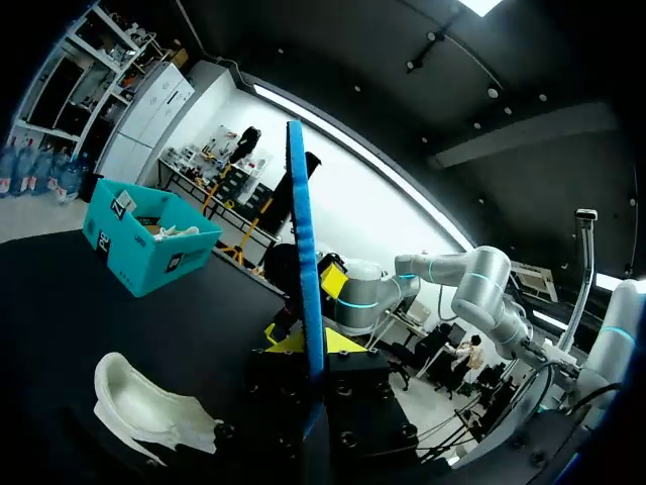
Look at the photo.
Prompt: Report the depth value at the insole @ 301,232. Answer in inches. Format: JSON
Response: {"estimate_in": 3}

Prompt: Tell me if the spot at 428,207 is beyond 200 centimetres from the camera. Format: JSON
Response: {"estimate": true}

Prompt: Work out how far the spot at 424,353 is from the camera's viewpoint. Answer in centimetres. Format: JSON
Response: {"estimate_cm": 257}

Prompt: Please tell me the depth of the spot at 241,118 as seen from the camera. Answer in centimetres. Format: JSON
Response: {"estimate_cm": 295}

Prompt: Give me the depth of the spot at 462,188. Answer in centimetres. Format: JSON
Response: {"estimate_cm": 302}

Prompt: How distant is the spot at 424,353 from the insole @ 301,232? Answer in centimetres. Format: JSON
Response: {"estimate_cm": 330}

